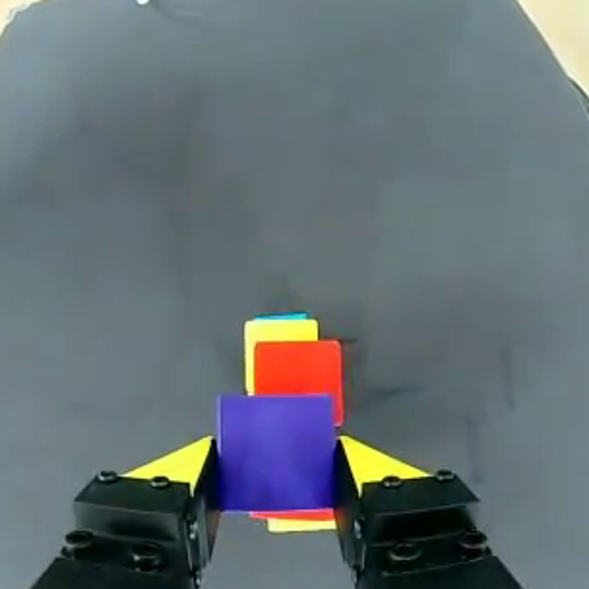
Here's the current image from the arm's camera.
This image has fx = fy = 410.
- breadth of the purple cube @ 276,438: 1.4 inches.
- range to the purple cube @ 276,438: 4.5 inches.
